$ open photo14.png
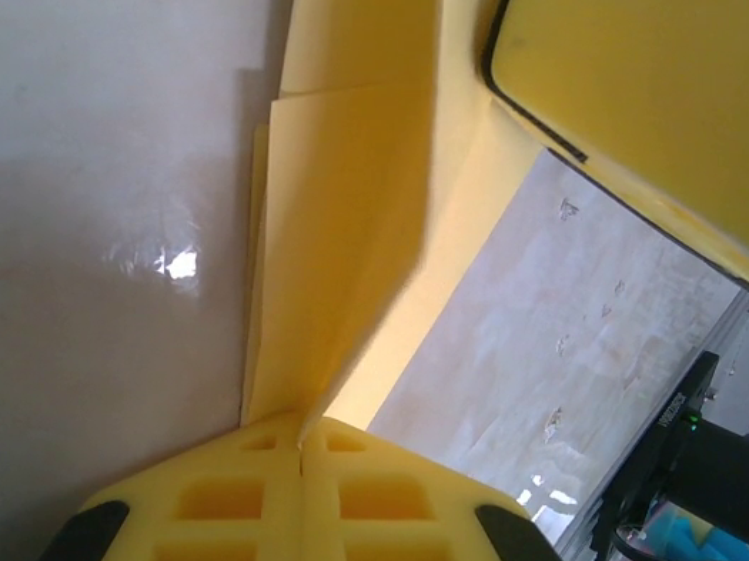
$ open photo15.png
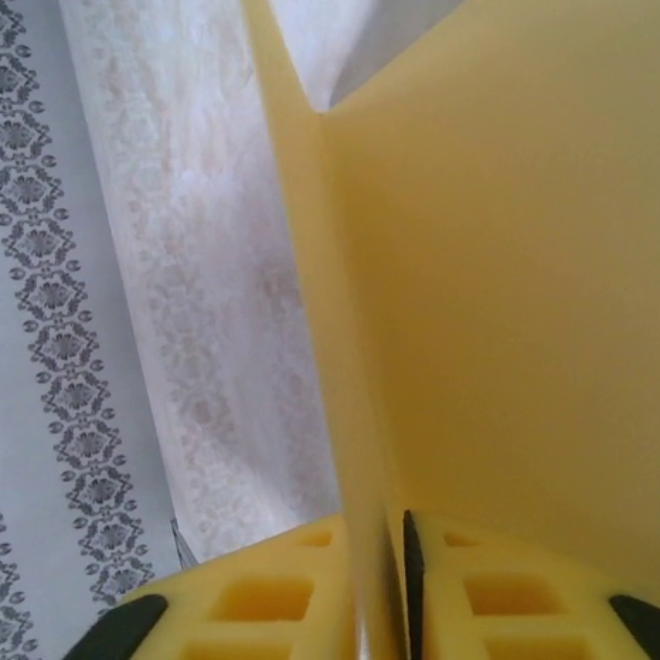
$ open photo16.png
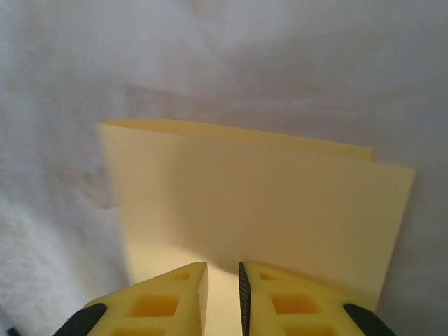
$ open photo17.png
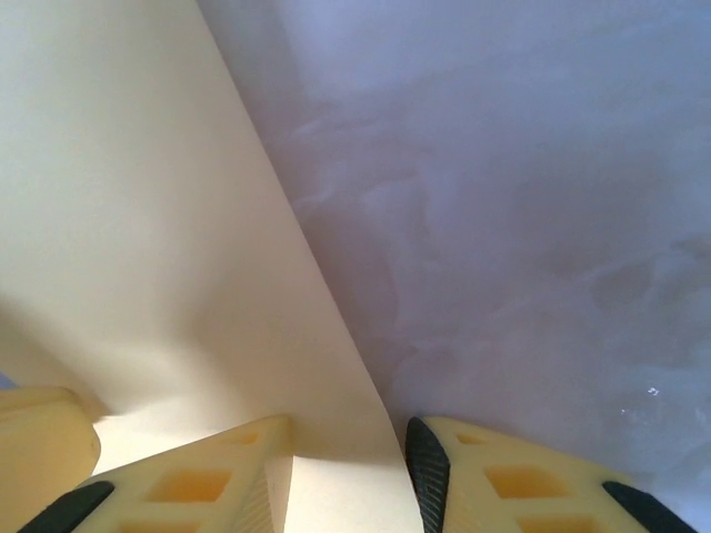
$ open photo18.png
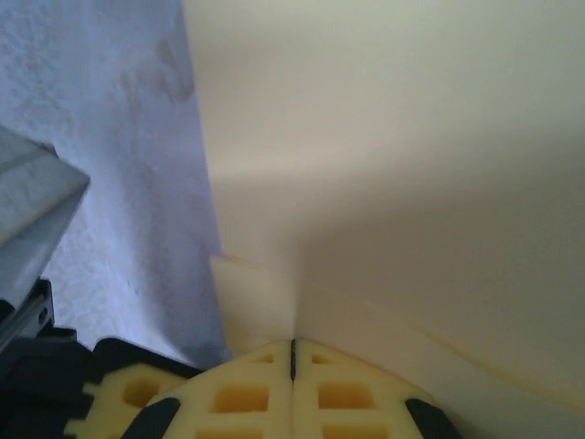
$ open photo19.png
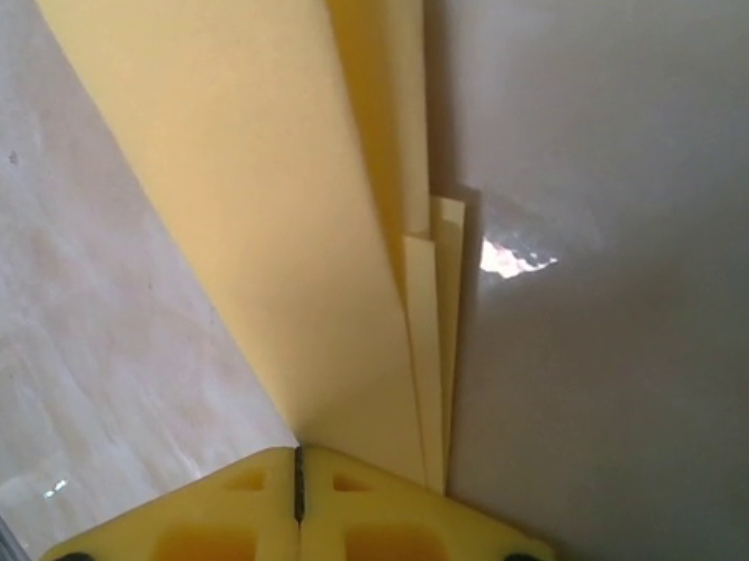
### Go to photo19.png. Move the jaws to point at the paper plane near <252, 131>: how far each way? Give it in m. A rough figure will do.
0.01 m to the left, 0.05 m up.

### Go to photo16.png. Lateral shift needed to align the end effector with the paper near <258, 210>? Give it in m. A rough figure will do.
0.01 m to the right.

